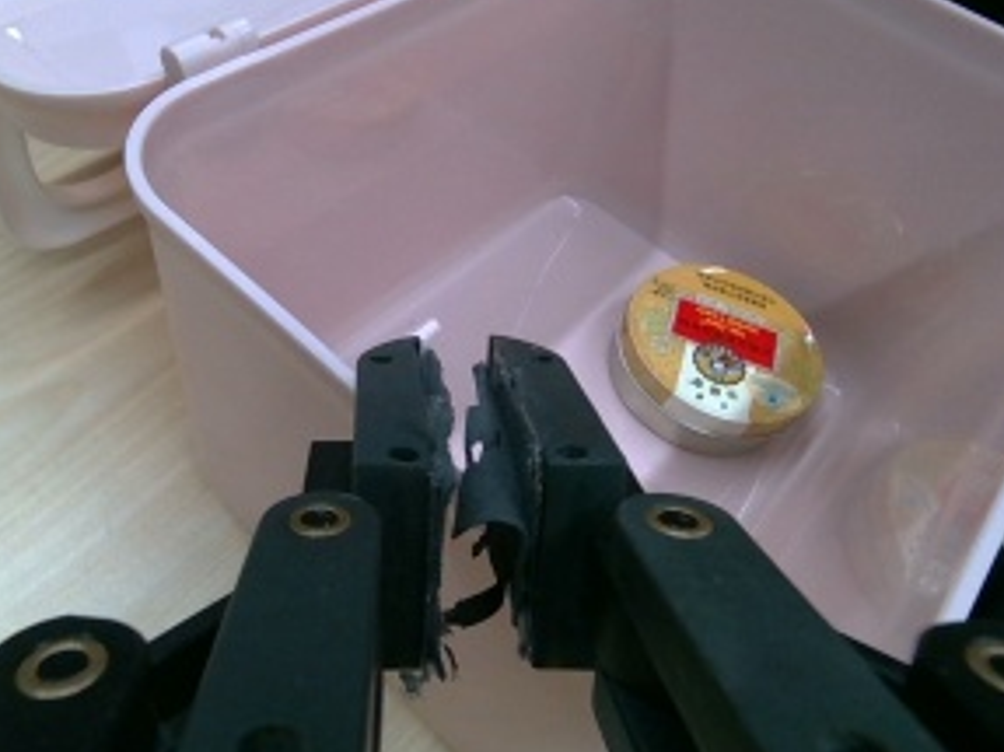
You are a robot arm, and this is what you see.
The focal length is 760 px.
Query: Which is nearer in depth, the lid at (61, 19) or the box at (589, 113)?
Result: lid
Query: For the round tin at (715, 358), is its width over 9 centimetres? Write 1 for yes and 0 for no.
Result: 0
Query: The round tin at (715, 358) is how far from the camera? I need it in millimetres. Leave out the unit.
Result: 260
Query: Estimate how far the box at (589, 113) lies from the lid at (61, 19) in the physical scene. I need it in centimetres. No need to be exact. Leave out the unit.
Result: 19
